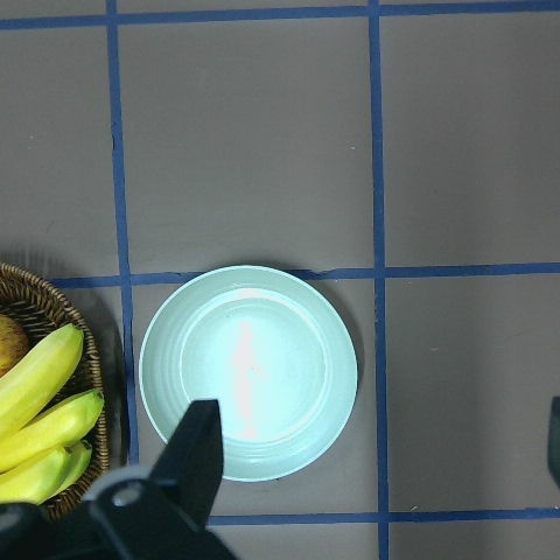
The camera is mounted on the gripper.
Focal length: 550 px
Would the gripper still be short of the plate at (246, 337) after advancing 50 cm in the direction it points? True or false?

False

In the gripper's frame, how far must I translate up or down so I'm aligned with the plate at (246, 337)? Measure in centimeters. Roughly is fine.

It's 9 cm down.

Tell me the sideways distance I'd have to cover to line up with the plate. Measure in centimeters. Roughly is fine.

Looks like 11 cm left.

